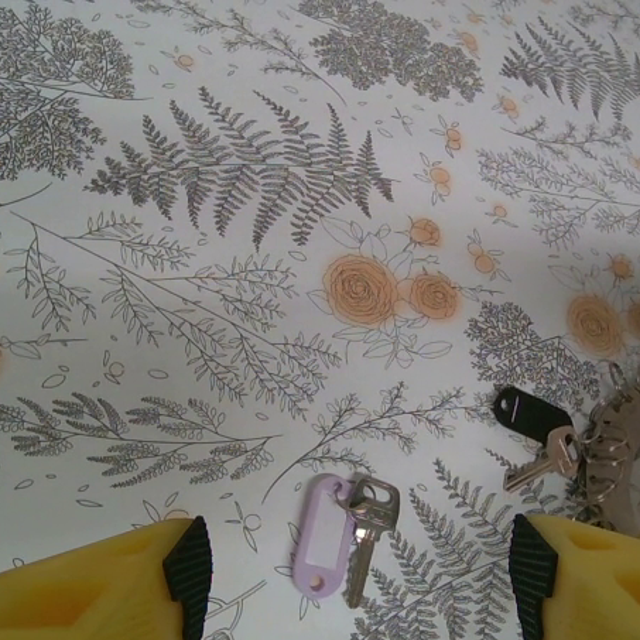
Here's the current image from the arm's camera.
Input: How far does the camera sit from the black-headed key in inches?
Output: 11.2 inches
Input: Locate the tabletop and estimate the distance from the camera (inches).
Output: [249, 85], 12.1 inches
Input: Find the purple-tagged key and give the pixel.
Output: [321, 537]
